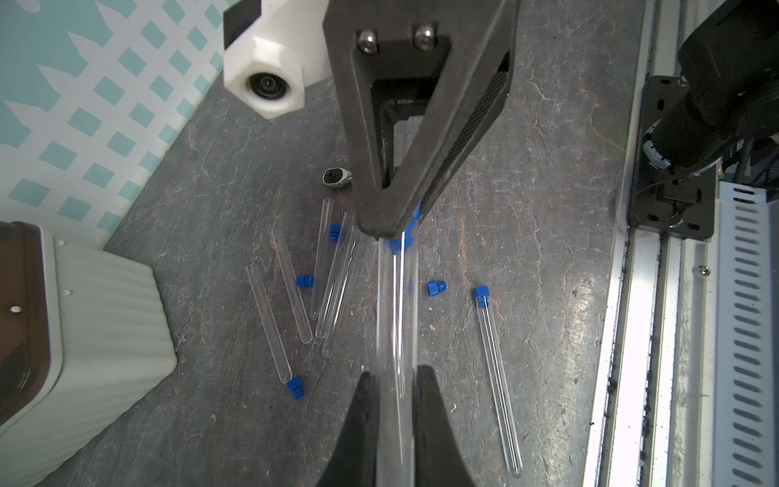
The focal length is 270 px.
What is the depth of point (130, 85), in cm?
46.0
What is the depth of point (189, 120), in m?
0.514
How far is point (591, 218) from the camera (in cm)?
30.8
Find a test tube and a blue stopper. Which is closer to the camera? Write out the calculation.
Test tube: at (282, 252), depth ≈ 37.4 cm
Blue stopper: at (296, 382), depth ≈ 30.0 cm
Compare the depths: 30.0 < 37.4
Closer to the camera: blue stopper
